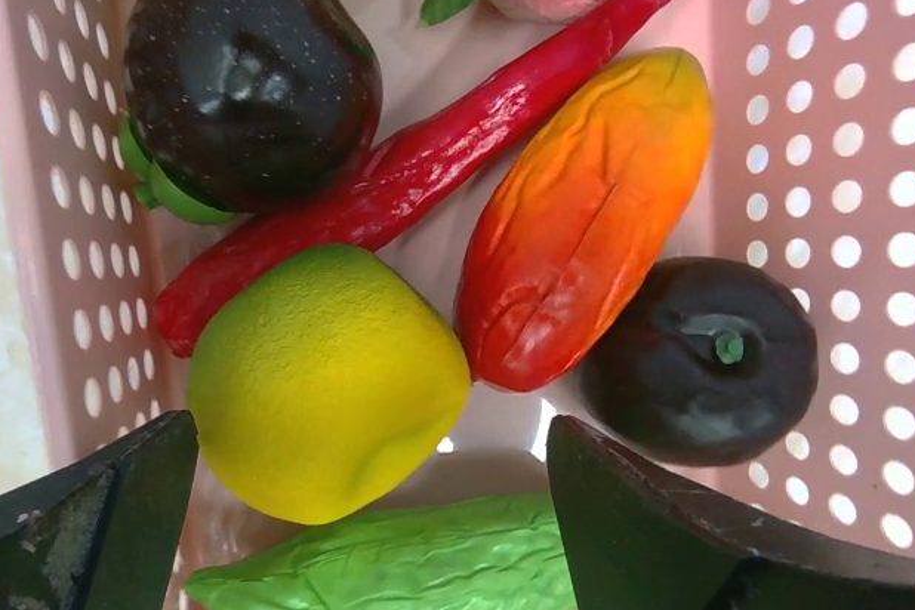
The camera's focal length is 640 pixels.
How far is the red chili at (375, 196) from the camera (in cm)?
17.4
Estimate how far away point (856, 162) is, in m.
0.168
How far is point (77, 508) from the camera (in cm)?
9.2
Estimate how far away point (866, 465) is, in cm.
17.5
